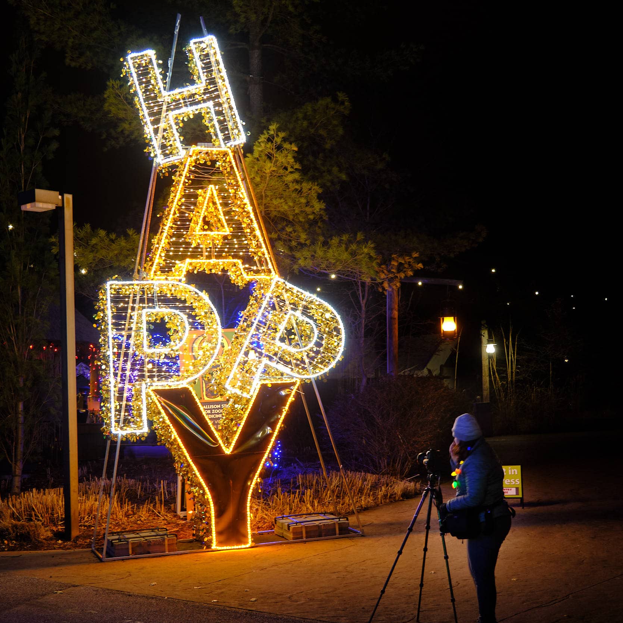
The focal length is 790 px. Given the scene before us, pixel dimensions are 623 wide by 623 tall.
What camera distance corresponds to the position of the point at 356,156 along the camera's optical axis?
46.8 ft

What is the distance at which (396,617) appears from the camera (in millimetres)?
6031

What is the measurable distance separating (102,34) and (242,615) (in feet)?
34.5

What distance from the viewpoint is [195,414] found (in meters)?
9.02

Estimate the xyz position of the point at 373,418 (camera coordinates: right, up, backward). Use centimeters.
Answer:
(108, -187, -1387)

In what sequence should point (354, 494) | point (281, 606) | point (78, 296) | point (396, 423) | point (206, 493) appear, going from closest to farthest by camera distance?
point (281, 606)
point (206, 493)
point (354, 494)
point (396, 423)
point (78, 296)

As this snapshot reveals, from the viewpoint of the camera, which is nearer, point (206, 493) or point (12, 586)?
point (12, 586)

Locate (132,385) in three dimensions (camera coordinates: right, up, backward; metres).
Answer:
(-2.02, -0.84, -8.97)

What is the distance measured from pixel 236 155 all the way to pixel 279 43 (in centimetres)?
583

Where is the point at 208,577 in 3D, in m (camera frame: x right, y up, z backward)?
(-0.98, -2.53, -7.55)

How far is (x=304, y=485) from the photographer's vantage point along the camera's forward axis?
1187cm

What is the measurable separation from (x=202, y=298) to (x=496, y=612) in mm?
4848

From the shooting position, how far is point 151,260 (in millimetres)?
9332

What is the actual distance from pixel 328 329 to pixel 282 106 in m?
7.04

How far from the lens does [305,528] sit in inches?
361

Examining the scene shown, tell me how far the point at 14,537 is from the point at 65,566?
1662 mm

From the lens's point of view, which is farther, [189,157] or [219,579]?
[189,157]

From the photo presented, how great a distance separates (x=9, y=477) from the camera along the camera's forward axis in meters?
13.5

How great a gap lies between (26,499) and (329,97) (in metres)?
7.82

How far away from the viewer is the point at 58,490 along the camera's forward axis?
36.3ft

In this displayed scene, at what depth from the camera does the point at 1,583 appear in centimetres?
747

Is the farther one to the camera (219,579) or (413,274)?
(413,274)

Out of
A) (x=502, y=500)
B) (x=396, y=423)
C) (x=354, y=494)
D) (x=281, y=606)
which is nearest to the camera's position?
(x=502, y=500)
